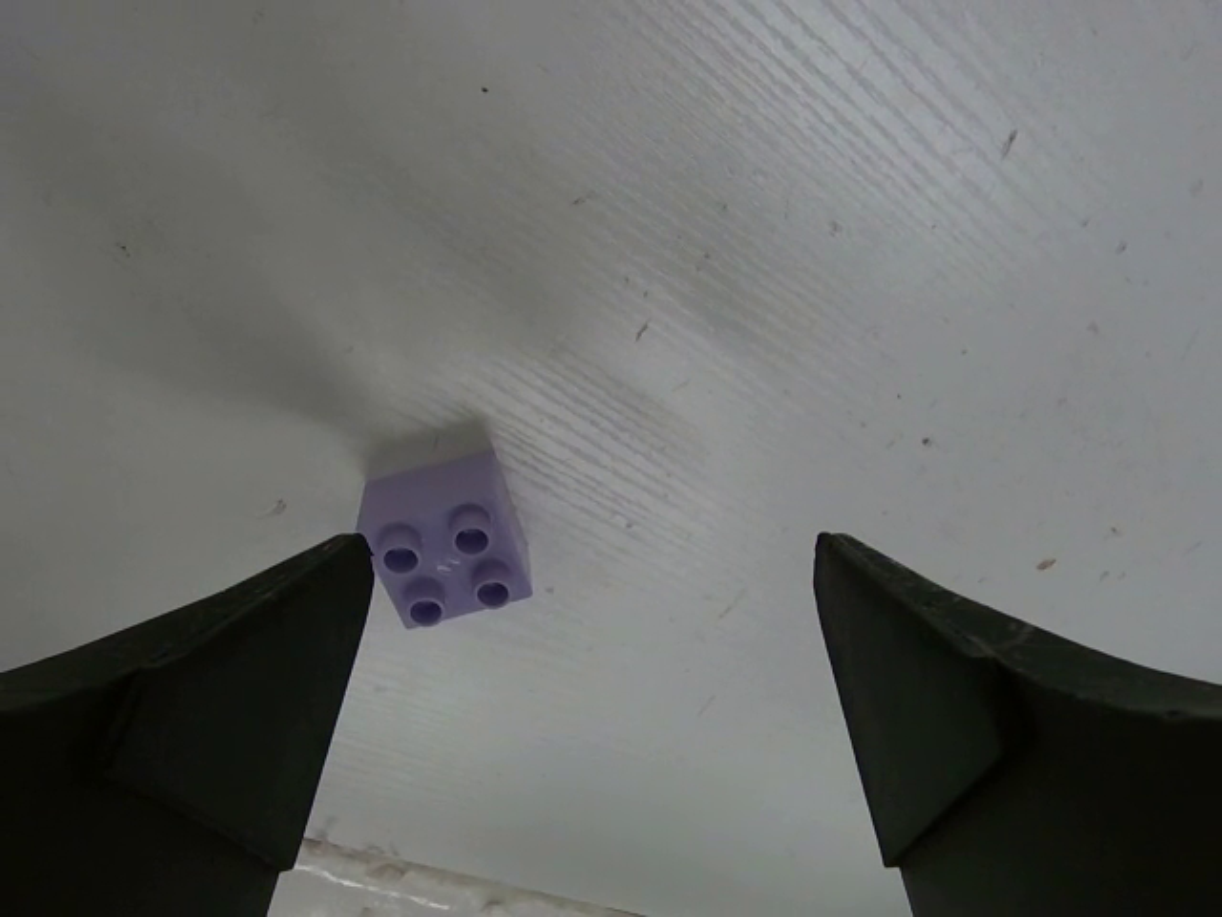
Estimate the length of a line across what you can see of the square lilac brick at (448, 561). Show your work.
Physical span ≈ 3.4 cm
Opposite edges: (424, 469), (462, 611)
Span in pixels = √((462 - 424)² + (611 - 469)²) = 147 px
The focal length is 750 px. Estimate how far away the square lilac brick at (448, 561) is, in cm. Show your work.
Distance = focal length · physical span / span in pixels = 750 · 3.4 / 147 = 17.3 cm
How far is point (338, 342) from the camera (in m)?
0.16
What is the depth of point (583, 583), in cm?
20.2
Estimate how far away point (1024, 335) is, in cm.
18.3
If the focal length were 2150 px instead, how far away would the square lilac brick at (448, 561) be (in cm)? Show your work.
Distance = focal length · physical span / span in pixels = 2150 · 3.4 / 147 = 49.7 cm
